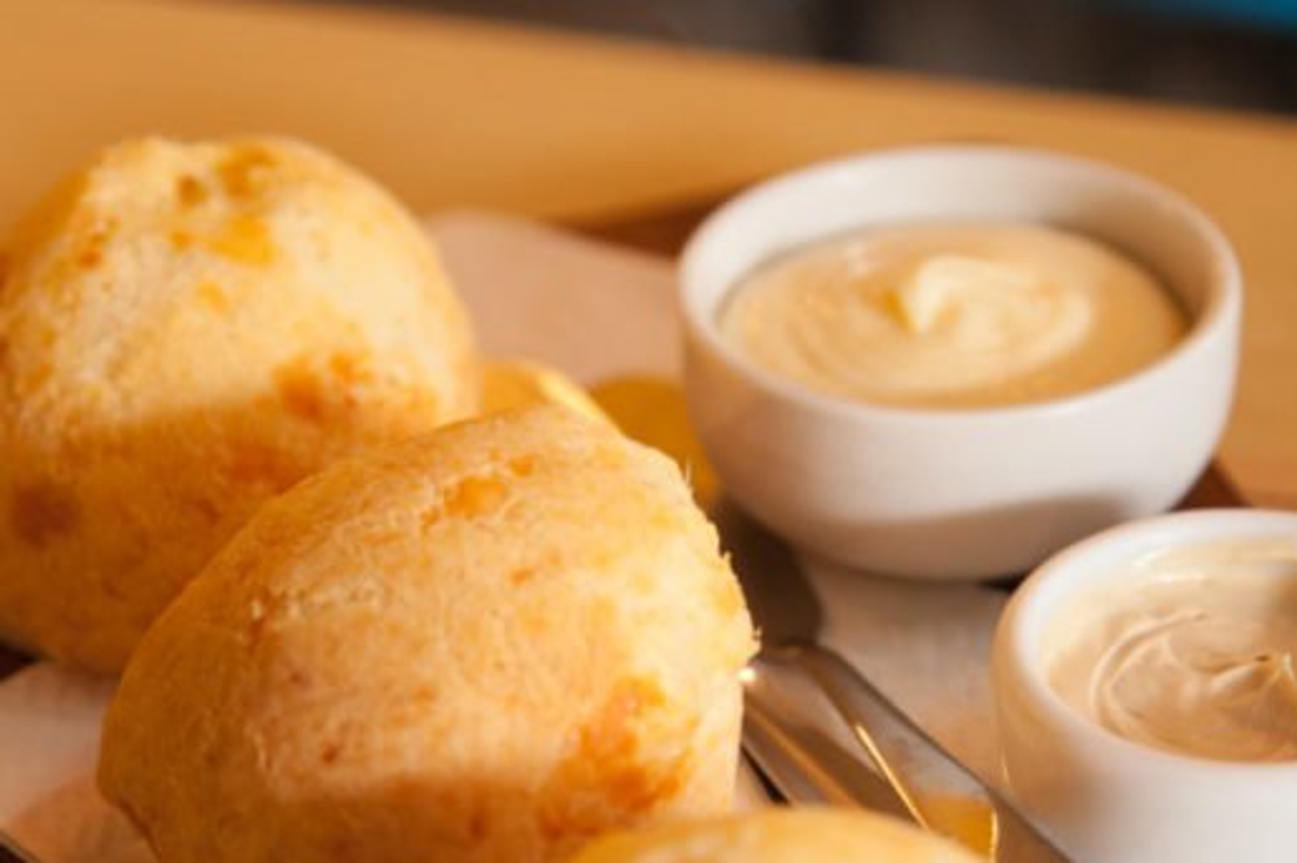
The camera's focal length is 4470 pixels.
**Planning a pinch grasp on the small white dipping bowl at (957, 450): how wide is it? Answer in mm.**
about 68mm

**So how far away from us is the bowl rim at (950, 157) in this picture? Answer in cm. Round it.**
about 61cm

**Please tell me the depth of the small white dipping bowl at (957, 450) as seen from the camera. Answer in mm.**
about 542mm

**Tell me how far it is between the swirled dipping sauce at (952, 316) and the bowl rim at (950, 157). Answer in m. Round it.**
about 0.05m

